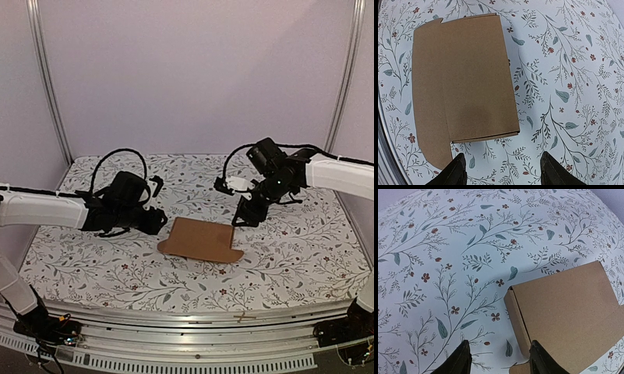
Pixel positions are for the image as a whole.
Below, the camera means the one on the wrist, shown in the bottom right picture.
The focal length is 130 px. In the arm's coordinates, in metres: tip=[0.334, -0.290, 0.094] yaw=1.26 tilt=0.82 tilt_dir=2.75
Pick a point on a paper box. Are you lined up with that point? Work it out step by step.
Paper box: at (566, 312)
Spot straight below the gripper: (494, 339)
Gap right in the image ≈ 0.086 m
Gap up in the image ≈ 0.032 m
Image right, in the arm's axes = (cos(yaw), sin(yaw)) = (cos(1.26), sin(1.26)) = (0.306, 0.952)
Image up, in the arm's axes = (-sin(yaw), cos(yaw)) = (-0.952, 0.306)
Move = gap right · image right + gap up · image up = 0.086 · (0.306, 0.952) + 0.032 · (-0.952, 0.306) = (-0.004, 0.092) m
Goal = tip + move = (0.334, -0.290) + (-0.004, 0.092) = (0.330, -0.198) m
Distance to move = √((-0.004)² + 0.092²) = 0.092 m
Lined up (within 0.02 m)? 0.092 ≥ 0.02, so no
